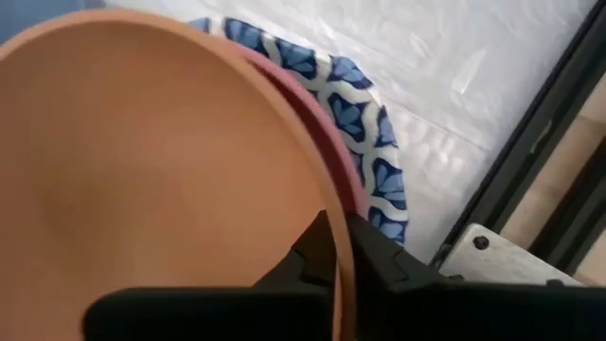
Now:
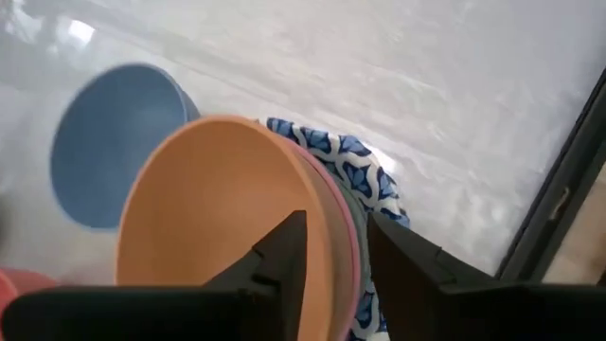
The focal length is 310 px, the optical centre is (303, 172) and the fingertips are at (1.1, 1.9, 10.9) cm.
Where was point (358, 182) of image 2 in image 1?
[347, 121]
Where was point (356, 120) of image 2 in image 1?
[323, 24]
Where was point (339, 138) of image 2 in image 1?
[331, 61]
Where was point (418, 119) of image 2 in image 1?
[399, 30]
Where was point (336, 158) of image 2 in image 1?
[321, 87]
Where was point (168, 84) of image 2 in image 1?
out of view
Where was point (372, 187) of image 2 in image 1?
[368, 130]
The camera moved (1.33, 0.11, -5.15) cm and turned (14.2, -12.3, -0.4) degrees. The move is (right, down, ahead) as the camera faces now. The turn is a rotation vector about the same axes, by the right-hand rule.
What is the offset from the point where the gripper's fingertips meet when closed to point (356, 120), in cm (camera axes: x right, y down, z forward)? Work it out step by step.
Same point in image 1: (323, 24)
Lens distortion: small
Without the rotation = (323, 24) rotated by (-14.2, 12.3, 0.4) degrees = (388, 107)
Shift in x = 388 - 356 = 32 px
Pixels from centre = 388 - 303 = 85 px
Depth = (focal length × move right - pixels from centre × move ahead) / shift = (310 × 1.33 - 85 × (-5.15)) / 32 = (412.3 - (-437.75)) / 32 = 850.05 / 32 = 26.6 cm
Right of the camera = (x - centre x) × depth / focal length = (356 - 303) × 26.6 / 310 = 4.5 cm
Down from the camera = (y - centre y) × depth / focal length = (120 - 172) × 26.6 / 310 = -4.5 cm
Offset = (right, down, depth) - fingertips = (4.5, -4.5, 26.6) - (1.1, 1.9, 10.9) = (3.4, -6.4, 15.7) cm
Between the fingers? no
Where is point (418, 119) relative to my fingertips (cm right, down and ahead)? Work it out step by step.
Same point in image 1: (399, 30)
Lens distortion: small
Without the rotation = (399, 30) rotated by (-14.2, 12.3, 0.4) degrees = (468, 108)
Shift in x = 468 - 418 = 50 px
Pixels from centre = 468 - 303 = 165 px
Depth = (focal length × move right - pixels from centre × move ahead) / shift = (310 × 1.33 - 165 × (-5.15)) / 50 = (412.3 - (-849.75)) / 50 = 1262.05 / 50 = 25.2 cm
Right of the camera = (x - centre x) × depth / focal length = (418 - 303) × 25.2 / 310 = 9.3 cm
Down from the camera = (y - centre y) × depth / focal length = (119 - 172) × 25.2 / 310 = -4.3 cm
Offset = (right, down, depth) - fingertips = (9.3, -4.3, 25.2) - (1.1, 1.9, 10.9) = (8.2, -6.2, 14.3) cm
Between the fingers? no
